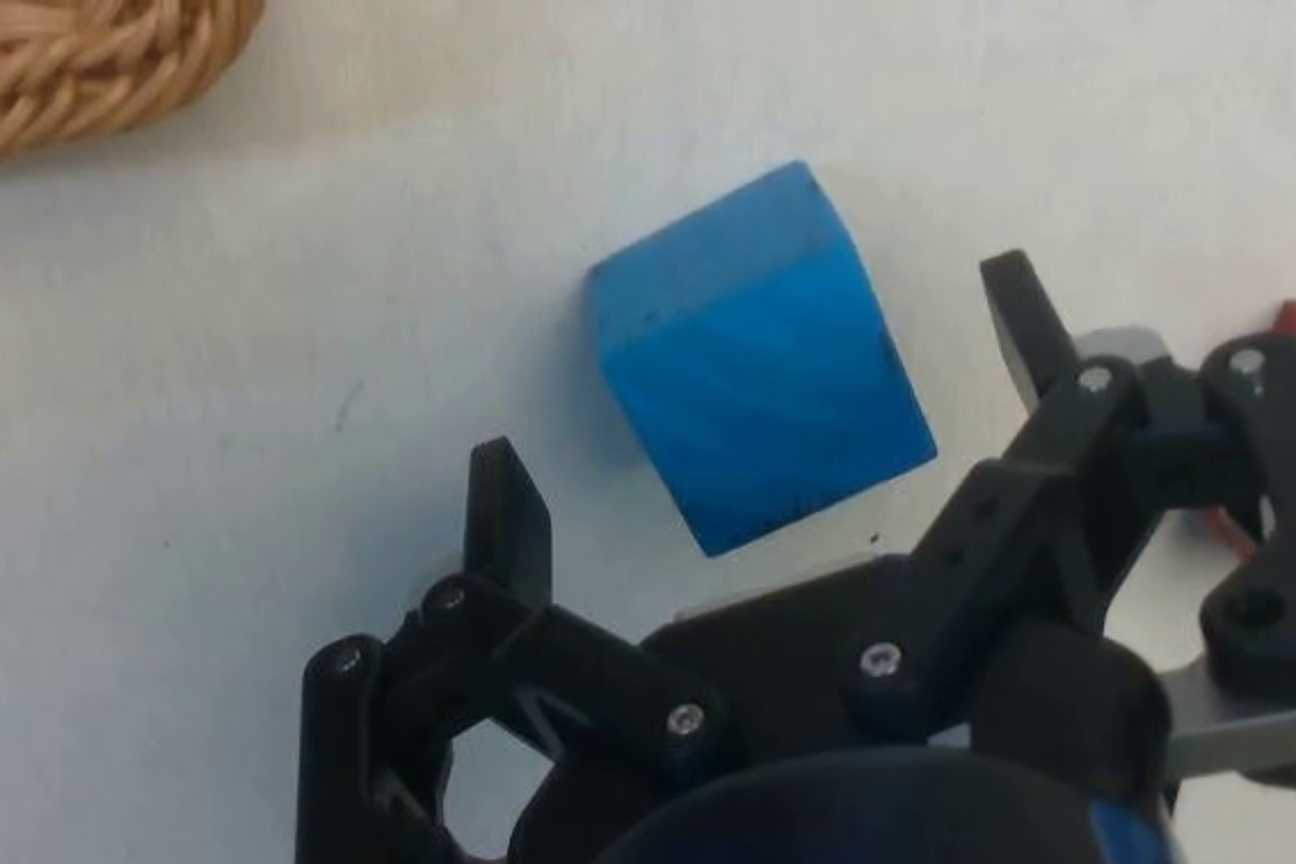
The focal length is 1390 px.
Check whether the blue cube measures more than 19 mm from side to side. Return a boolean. true
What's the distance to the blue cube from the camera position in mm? 247 mm
